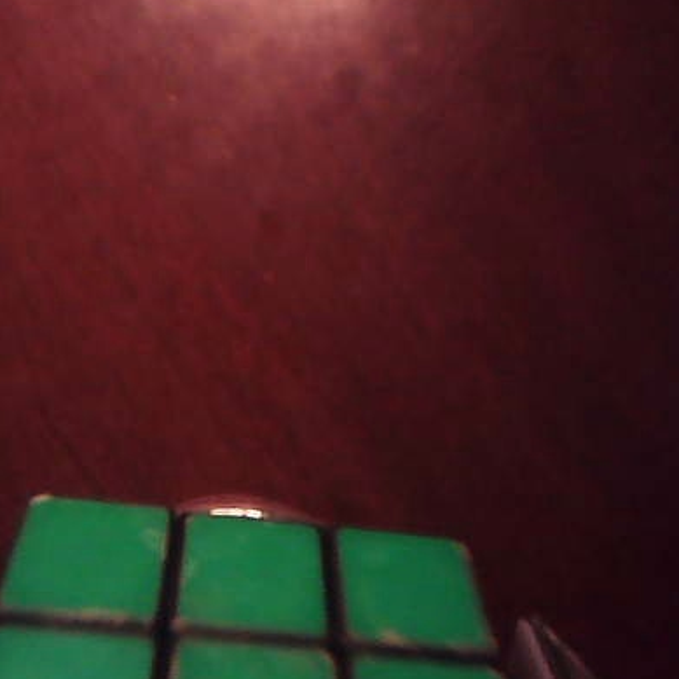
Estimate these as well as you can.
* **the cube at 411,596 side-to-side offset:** 2.3 cm right
